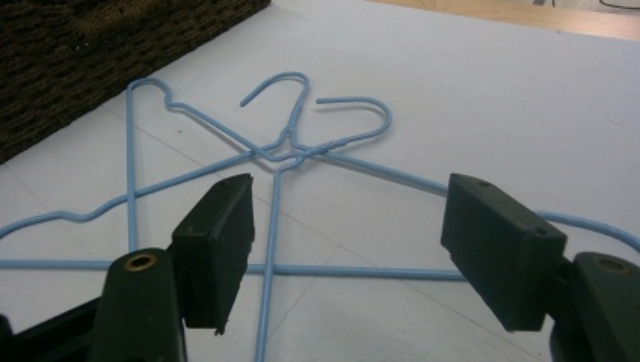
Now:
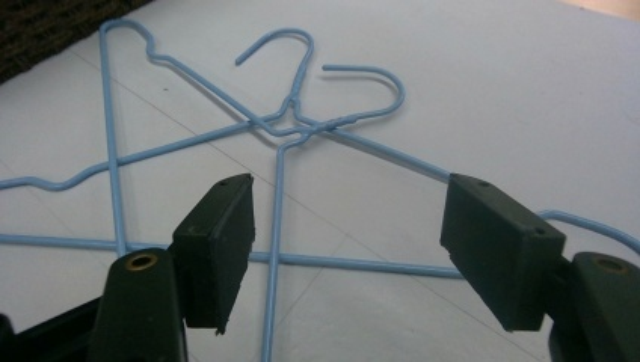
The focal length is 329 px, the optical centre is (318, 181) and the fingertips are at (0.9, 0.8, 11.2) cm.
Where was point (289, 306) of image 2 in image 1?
[283, 314]
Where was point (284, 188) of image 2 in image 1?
[280, 205]
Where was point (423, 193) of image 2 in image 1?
[413, 204]
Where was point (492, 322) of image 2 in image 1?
[487, 322]
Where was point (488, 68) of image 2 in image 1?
[470, 90]
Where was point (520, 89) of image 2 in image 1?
[502, 105]
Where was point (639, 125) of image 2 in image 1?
[624, 129]
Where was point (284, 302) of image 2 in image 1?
[279, 310]
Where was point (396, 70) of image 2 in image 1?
[384, 98]
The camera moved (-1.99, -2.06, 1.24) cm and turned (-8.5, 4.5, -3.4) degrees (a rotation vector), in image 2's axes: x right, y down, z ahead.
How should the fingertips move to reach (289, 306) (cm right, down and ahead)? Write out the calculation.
In image 1: (283, 314)
Lens distortion: small
Corrected for the turn = (283, 314) rotated by (8.5, -4.5, 3.4) degrees = (253, 258)
Parallax in y = 258 − 306 = -48 px
Pixels from centre = 258 − 181 = 77 px
Depth = (focal length × move down − pixels from centre × move ahead) ÷ parallax = (329 × (-2.06) − 77 × 1.24) ÷ (-48) = (-677.74 − 95.48) ÷ (-48) = -773.22 ÷ (-48) = 16.1 cm
Right of the camera = (x − centre x) × depth ÷ focal length = (289 − 318) × 16.1 ÷ 329 = -1.4 cm
Down from the camera = (y − centre y) × depth ÷ focal length = (306 − 181) × 16.1 ÷ 329 = 6.1 cm
Offset = (right, down, depth) − fingertips = (-1.4, 6.1, 16.1) − (0.9, 0.8, 11.2) = (-2.3, 5.3, 4.9) cm
If I closed now, would that point be between the fingertips? no
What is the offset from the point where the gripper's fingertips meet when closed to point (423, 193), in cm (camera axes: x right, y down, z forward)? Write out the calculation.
In image 1: (413, 204)
Lens distortion: small
Corrected for the turn = (413, 204) rotated by (8.5, -4.5, 3.4) degrees = (385, 160)
Parallax in x = 385 − 423 = -38 px
Pixels from centre = 385 − 318 = 67 px
Depth = (focal length × move right − pixels from centre × move ahead) ÷ parallax = (329 × (-1.99) − 67 × 1.24) ÷ (-38) = (-654.71 − 83.08) ÷ (-38) = -737.79 ÷ (-38) = 19.4 cm
Right of the camera = (x − centre x) × depth ÷ focal length = (423 − 318) × 19.4 ÷ 329 = 6.2 cm
Down from the camera = (y − centre y) × depth ÷ focal length = (193 − 181) × 19.4 ÷ 329 = 0.7 cm
Offset = (right, down, depth) − fingertips = (6.2, 0.7, 19.4) − (0.9, 0.8, 11.2) = (5.3, -0.1, 8.2) cm
If I closed now, would that point be between the fingertips? no
